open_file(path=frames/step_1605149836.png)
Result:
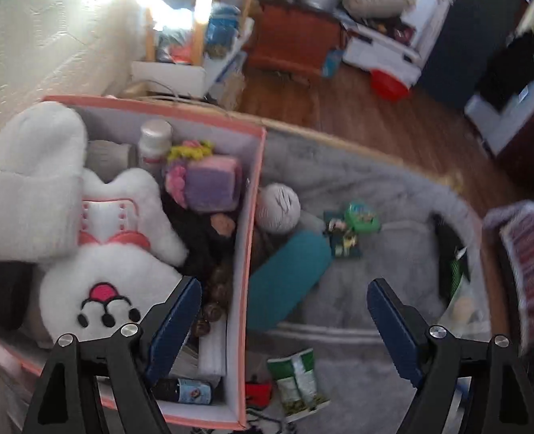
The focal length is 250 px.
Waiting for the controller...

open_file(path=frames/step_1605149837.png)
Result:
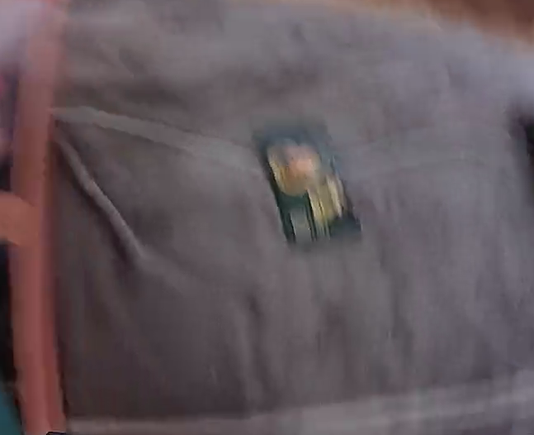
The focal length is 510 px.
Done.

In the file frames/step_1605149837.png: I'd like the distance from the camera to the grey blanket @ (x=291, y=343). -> 276 millimetres
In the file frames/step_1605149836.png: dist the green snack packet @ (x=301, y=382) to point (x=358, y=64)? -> 2187 millimetres
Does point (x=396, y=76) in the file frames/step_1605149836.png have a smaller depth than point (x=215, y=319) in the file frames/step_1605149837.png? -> Nope
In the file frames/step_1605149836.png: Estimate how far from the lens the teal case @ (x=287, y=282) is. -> 277 millimetres
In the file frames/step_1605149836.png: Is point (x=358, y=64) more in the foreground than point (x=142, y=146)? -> Nope
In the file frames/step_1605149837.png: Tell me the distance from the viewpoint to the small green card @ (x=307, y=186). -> 330 millimetres
